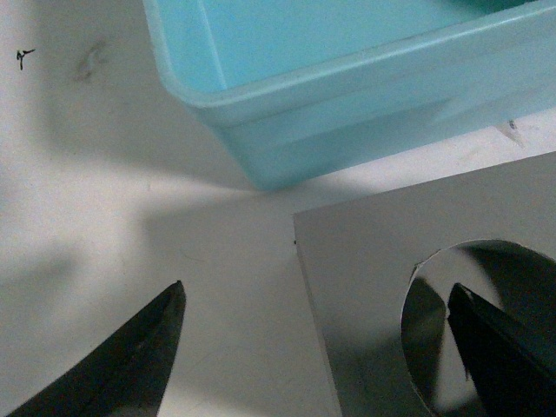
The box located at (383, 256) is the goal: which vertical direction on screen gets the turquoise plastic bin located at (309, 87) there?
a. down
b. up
a.
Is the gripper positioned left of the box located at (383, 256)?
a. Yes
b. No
a.
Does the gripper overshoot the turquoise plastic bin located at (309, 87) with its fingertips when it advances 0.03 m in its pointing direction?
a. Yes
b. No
a.
